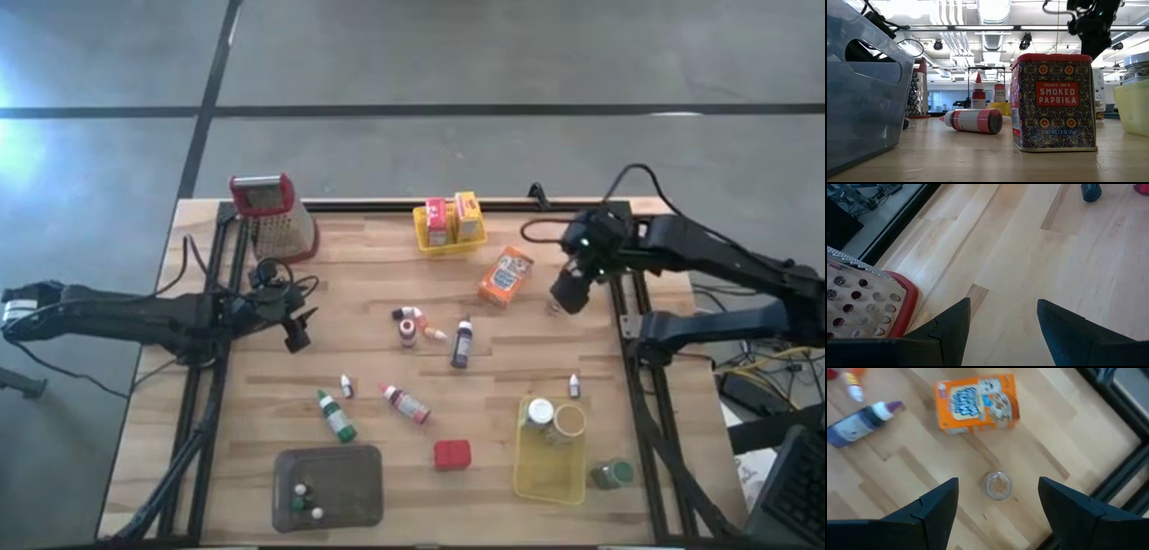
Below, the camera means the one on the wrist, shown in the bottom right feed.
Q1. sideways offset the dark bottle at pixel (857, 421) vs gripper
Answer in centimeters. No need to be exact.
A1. left: 20 centimetres

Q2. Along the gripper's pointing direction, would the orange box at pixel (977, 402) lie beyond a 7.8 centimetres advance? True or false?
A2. true

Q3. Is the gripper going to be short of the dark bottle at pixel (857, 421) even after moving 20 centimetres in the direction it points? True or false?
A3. false

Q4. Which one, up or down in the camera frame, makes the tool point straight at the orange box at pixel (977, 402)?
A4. up

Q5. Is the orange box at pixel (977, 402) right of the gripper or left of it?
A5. left

